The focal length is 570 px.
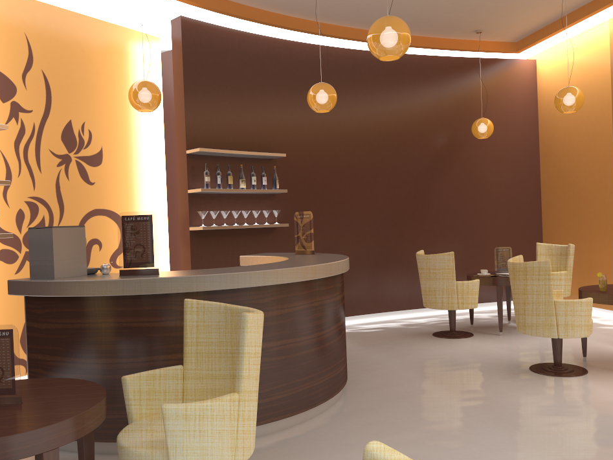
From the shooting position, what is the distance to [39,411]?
89.9 inches

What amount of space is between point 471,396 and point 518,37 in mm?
5974

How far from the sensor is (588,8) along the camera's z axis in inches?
283

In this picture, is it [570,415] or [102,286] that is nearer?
[102,286]

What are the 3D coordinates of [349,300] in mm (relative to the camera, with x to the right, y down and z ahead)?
(597, 968, 7919)

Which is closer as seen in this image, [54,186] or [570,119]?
[54,186]

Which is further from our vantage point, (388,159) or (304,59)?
(388,159)

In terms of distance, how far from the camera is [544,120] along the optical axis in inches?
347

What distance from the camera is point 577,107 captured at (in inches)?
245

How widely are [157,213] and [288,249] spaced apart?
1707 millimetres

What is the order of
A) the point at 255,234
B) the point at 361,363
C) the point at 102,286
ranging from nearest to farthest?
the point at 102,286
the point at 361,363
the point at 255,234

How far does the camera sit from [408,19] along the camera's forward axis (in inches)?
295

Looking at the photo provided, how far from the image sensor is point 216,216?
6747mm

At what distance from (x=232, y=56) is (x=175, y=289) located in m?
4.25

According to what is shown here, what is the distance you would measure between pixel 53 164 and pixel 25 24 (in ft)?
4.65

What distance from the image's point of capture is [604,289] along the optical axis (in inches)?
204

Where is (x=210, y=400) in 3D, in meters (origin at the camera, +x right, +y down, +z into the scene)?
(-0.40, 0.71, 2.37)

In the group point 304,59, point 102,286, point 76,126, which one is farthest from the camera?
point 304,59

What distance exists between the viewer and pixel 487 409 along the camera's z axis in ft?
13.7

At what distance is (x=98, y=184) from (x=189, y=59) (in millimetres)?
1746

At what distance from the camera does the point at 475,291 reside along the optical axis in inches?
260

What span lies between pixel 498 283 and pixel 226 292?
4.15 m

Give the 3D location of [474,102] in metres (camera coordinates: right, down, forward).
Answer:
(2.53, -1.92, 8.68)
